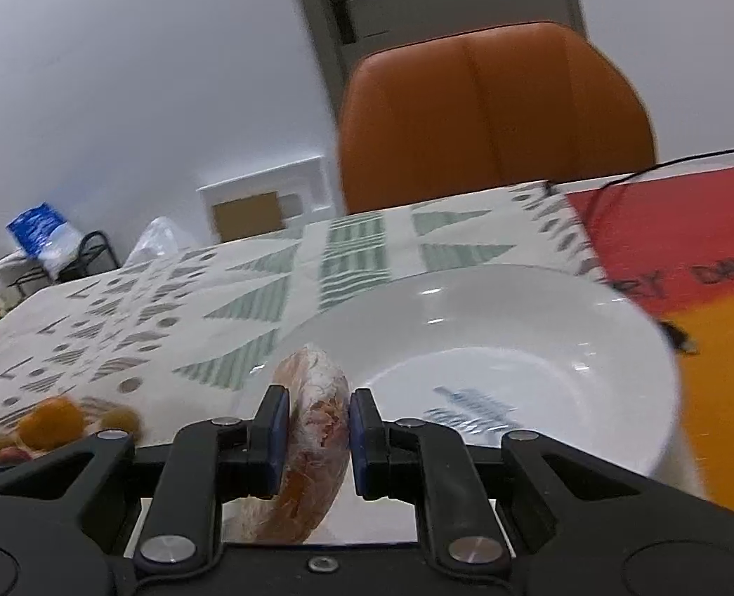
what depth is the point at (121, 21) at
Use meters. 1.483m.
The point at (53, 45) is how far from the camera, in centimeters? 151.7cm.
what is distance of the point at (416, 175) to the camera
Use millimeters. 720mm.
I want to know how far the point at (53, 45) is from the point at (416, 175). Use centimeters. 163.9cm.
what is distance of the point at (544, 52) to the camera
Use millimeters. 699mm.
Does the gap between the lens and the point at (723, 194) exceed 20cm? Yes.
